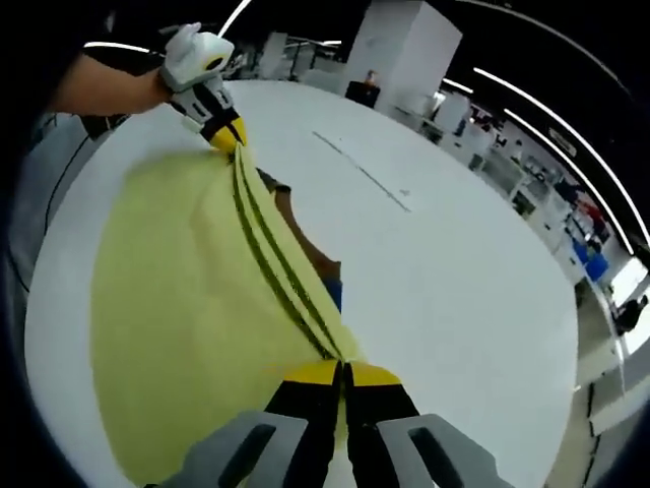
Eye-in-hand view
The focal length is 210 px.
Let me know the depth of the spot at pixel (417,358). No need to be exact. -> Roughly 14cm.
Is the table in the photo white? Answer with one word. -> Yes
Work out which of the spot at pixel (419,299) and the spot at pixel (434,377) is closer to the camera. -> The spot at pixel (434,377).
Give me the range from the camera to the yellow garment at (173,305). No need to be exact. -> Roughly 11cm.
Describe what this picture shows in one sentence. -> Two grippers with yellow tips hold a piece of yellow fabric along its folded edge over a white table, with a large office-like room in the background.
